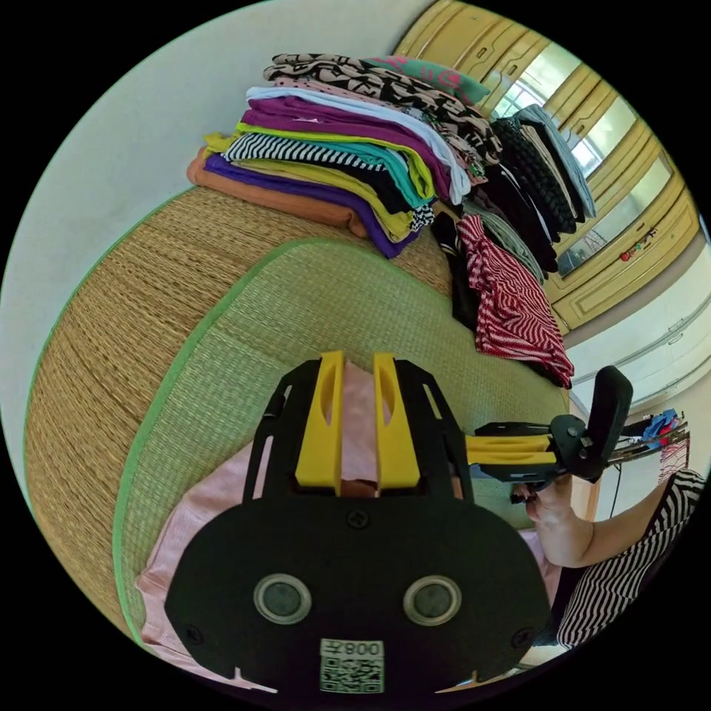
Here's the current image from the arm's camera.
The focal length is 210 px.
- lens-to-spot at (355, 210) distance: 11.2 inches.
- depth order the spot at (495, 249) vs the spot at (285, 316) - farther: The spot at (495, 249).
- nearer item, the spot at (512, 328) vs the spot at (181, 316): The spot at (181, 316).
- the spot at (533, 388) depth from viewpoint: 14.8 inches.
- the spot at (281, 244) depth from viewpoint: 11.3 inches.
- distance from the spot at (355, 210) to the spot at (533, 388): 20.3 inches.
